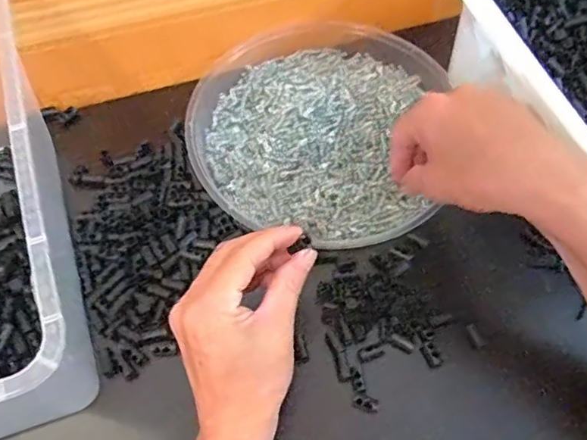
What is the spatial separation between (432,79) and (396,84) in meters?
0.034

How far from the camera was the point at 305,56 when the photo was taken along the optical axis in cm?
51.0

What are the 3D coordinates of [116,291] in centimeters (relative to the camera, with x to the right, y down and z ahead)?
(-13.2, 5.4, 40.2)

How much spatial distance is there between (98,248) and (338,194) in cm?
19.4

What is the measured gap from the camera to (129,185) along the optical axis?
454 millimetres

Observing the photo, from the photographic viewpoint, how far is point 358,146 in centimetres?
45.3

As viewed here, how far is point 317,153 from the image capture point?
44.6 cm

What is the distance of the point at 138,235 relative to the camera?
0.427 meters

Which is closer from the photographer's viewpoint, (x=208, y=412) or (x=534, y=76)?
(x=208, y=412)

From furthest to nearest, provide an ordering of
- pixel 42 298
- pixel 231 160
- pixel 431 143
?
pixel 231 160 → pixel 431 143 → pixel 42 298

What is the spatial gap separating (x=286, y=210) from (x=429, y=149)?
130 mm

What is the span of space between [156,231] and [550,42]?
14.48 inches

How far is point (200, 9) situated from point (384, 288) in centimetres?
28.8

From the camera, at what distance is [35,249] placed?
0.889 feet

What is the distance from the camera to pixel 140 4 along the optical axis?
0.457 meters

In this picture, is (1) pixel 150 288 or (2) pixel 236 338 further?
(1) pixel 150 288

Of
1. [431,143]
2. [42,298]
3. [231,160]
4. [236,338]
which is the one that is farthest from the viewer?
[231,160]

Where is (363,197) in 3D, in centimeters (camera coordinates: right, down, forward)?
(5.9, -1.9, 43.8)

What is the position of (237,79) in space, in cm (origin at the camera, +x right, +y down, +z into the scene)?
(-5.1, -13.0, 50.1)

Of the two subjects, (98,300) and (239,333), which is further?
(98,300)

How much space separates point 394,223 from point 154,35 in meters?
0.270

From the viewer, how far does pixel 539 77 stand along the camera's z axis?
353 millimetres

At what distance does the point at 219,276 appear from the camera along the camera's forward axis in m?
0.311
